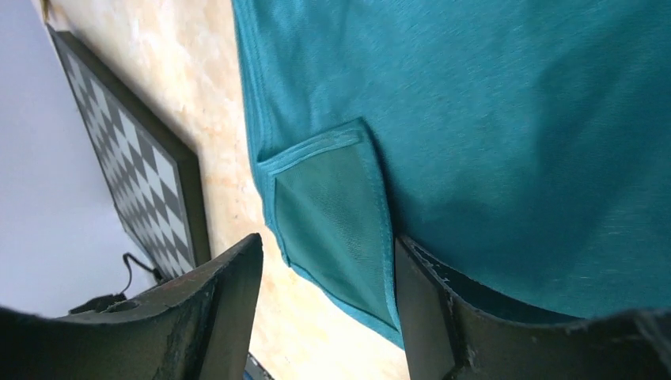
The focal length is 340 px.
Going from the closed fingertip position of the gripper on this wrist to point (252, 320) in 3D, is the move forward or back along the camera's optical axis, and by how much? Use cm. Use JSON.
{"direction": "back", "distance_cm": 2.2}

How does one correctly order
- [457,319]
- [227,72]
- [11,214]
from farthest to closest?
[11,214]
[227,72]
[457,319]

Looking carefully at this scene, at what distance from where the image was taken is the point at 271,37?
14.9 cm

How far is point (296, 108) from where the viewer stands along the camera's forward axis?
15.7 centimetres

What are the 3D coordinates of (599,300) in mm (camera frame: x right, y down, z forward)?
(78, 32, 100)

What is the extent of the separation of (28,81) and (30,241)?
12.11 inches

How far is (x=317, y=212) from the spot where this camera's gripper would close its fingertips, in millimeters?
27

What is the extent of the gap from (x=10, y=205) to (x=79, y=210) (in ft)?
0.348

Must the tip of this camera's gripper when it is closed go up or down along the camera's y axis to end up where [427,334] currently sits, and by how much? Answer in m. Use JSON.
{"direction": "down", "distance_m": 0.018}

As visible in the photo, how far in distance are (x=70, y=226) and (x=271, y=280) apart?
65.5 centimetres

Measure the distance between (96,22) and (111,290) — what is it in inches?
27.45

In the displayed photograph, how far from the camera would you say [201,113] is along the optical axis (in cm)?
24.6

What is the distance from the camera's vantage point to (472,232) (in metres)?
0.122

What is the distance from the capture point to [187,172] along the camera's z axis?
0.924 feet

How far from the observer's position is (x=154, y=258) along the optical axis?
523 mm

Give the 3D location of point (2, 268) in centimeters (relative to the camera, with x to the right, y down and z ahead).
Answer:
(-63.6, 14.6, 64.6)

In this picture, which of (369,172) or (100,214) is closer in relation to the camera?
(369,172)

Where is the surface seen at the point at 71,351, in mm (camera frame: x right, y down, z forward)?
(-34, 21, 44)

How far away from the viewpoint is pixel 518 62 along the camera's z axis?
0.091 metres

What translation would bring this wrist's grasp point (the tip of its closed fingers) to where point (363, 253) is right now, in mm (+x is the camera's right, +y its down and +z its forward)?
(17, 9, 14)

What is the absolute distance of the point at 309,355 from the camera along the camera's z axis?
0.285 meters

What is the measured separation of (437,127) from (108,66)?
15.37 inches

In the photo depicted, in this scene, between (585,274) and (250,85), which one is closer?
(585,274)

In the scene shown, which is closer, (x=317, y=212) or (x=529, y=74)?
(x=529, y=74)

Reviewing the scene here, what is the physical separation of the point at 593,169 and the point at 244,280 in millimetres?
108

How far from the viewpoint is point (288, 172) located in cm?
17.6

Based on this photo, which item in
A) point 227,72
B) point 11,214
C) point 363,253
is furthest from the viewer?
point 11,214
